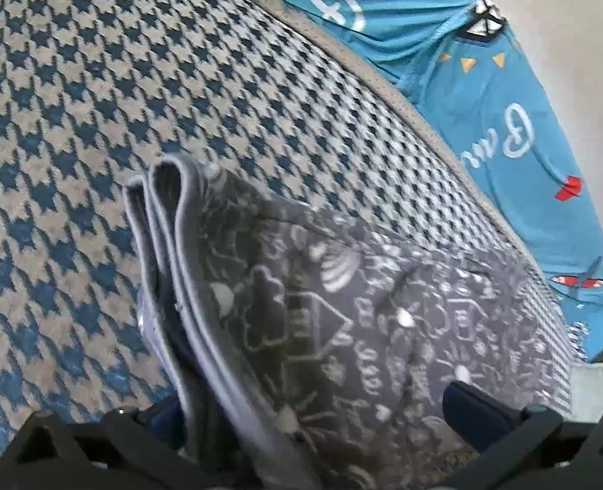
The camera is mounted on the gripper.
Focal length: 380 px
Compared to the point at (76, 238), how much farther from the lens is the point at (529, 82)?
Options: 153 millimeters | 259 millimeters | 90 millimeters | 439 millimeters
259 millimeters

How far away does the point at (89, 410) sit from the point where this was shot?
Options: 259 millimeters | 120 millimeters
120 millimeters

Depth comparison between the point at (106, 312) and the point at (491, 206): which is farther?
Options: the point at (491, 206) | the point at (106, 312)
the point at (491, 206)

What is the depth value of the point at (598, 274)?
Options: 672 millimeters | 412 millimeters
672 millimeters

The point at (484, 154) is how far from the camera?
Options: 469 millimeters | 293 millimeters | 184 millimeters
469 millimeters

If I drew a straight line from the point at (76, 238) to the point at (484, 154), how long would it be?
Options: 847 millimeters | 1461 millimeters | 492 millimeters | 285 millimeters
492 millimeters

